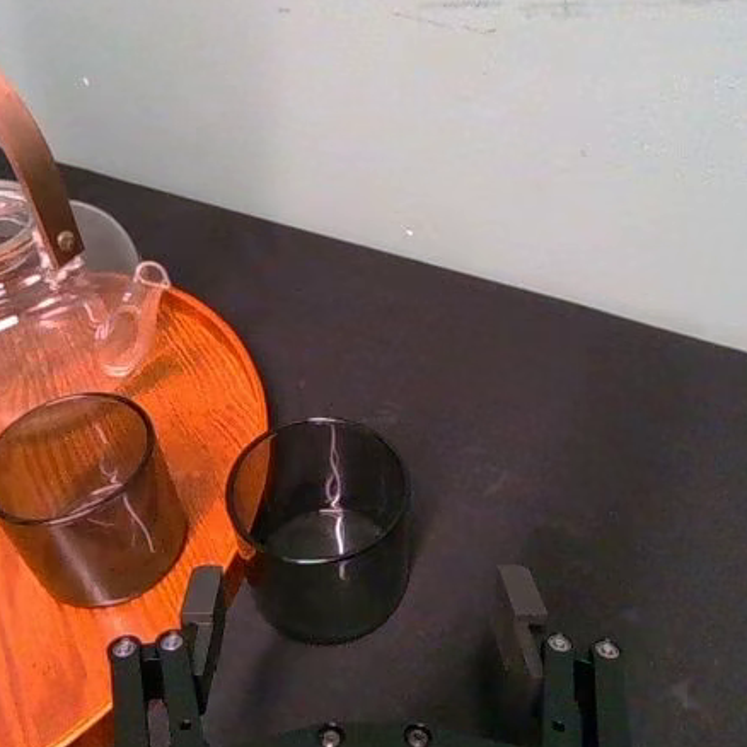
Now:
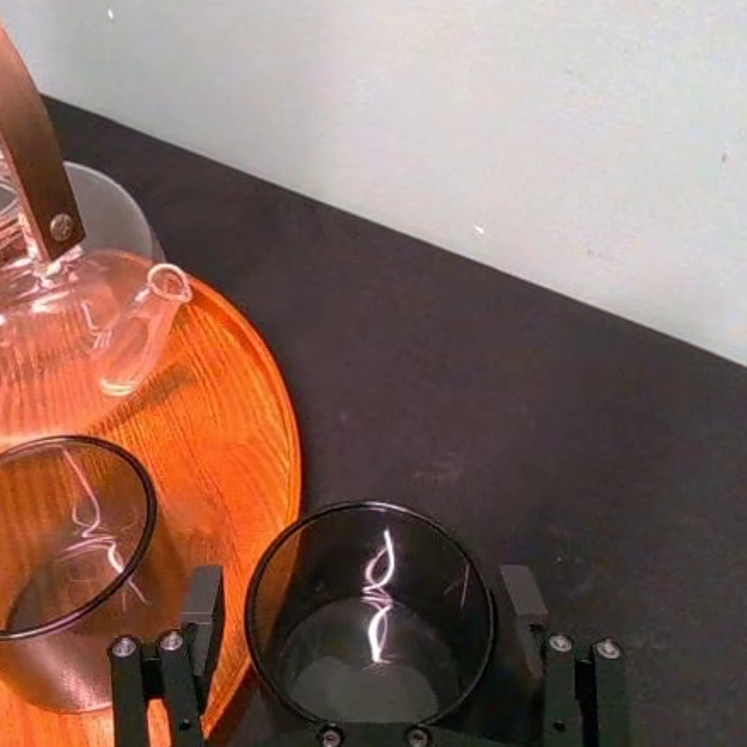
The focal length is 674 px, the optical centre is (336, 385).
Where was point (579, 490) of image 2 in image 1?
[492, 420]
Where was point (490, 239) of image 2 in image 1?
[418, 239]
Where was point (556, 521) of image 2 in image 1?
[474, 444]
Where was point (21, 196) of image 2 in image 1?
[35, 218]
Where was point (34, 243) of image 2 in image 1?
[46, 254]
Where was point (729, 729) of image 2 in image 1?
[605, 573]
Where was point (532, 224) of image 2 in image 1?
[449, 222]
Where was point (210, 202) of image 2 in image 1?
[182, 230]
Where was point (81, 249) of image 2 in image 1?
[81, 260]
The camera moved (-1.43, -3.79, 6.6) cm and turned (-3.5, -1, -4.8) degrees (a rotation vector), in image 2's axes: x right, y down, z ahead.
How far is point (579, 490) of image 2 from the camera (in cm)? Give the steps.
Match in image 1: (492, 420)
Lens distortion: small
Without the rotation = (492, 420) rotated by (3.5, 1, 4.8) degrees = (502, 392)
Disparity in y = 392 - 490 = -98 px
Pixels from centre = 392 - 385 = 7 px
Depth = (focal length · move down - pixels from centre · move ahead) / disparity = (674 · (-3.79) - 7 · 6.6) / (-98) = (-2554.46 - 46.2) / (-98) = -2600.66 / (-98) = 26.5 cm
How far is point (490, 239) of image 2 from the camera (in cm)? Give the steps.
Match in image 1: (418, 239)
Lens distortion: small
Without the rotation = (418, 239) rotated by (3.5, 1, 4.8) degrees = (445, 203)
Disparity in x = 445 - 490 = -45 px
Pixels from centre = 445 - 336 = 109 px
Depth = (focal length · move right - pixels from centre · move ahead) / disparity = (674 · (-1.43) - 109 · 6.6) / (-45) = (-963.82 - 719.4) / (-45) = -1683.22 / (-45) = 37.4 cm
